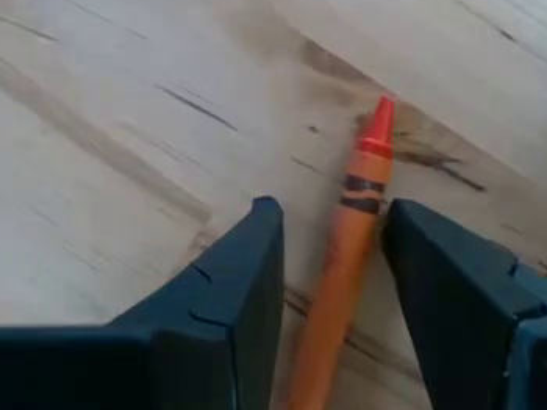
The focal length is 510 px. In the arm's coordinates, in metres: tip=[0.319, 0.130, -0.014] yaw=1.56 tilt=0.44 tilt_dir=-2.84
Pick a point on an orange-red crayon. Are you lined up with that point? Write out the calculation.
Orange-red crayon: at (369, 171)
Spot straight below the gripper: (346, 218)
Gap right in the image: about 0.005 m
Gap up in the image: about 0.010 m
Image right, in the arm's axes = (cos(yaw), sin(yaw)) = (cos(1.56), sin(1.56)) = (0.011, 1.000)
Image up, in the arm's axes = (-sin(yaw), cos(yaw)) = (-1.000, 0.011)
Move = gap right * image right + gap up * image up = 0.005 * (0.011, 1.000) + 0.010 * (-1.000, 0.011) = (-0.010, 0.005) m
Goal = tip + move = (0.319, 0.130) + (-0.010, 0.005) = (0.309, 0.135) m
Distance to move = sqrt((-0.010)^2 + 0.005^2) = 0.011 m
Lined up (within 0.02 m)? 0.011 < 0.02, so yes
